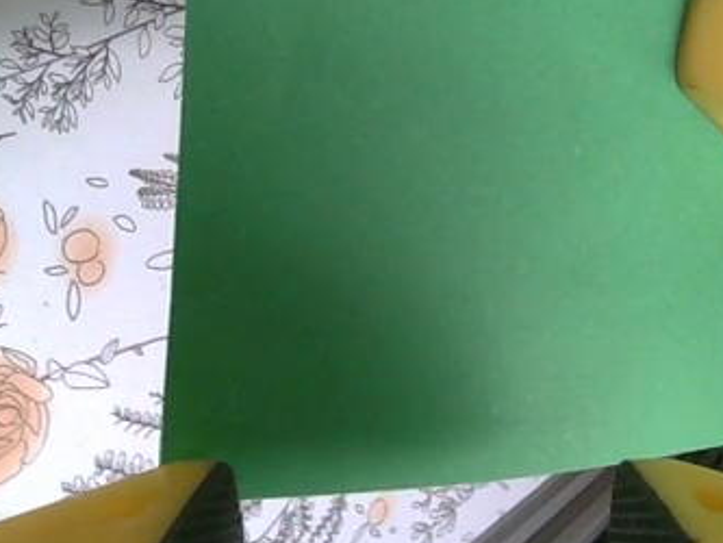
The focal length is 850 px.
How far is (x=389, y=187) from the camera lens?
0.321ft

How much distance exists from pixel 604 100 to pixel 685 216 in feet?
0.07

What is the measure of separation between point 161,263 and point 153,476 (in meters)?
0.13

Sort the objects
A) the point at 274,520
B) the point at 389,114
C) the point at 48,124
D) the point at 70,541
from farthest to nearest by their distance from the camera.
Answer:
the point at 274,520
the point at 48,124
the point at 389,114
the point at 70,541

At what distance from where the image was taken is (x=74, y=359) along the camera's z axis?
19.8cm

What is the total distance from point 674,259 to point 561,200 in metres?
0.02

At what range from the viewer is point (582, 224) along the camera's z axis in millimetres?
110

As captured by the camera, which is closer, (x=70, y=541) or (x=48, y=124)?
(x=70, y=541)

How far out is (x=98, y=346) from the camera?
202 millimetres

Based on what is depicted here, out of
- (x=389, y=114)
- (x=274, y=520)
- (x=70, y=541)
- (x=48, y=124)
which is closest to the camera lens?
(x=70, y=541)

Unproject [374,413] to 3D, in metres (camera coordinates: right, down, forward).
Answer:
(0.002, 0.017, 0.104)

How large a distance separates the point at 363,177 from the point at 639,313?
0.05 m

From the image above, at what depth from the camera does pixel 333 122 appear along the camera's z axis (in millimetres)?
94

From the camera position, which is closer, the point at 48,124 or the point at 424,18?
the point at 424,18

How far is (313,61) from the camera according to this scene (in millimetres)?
92

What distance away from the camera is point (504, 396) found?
110 mm

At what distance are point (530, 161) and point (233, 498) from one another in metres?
0.05

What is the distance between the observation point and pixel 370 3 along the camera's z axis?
0.09 m

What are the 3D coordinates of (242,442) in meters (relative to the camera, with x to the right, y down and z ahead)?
(-0.013, 0.019, 0.098)

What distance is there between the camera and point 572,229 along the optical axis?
109 mm

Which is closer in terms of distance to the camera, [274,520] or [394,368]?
[394,368]

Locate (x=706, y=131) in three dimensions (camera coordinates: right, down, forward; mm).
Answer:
(49, -20, 116)
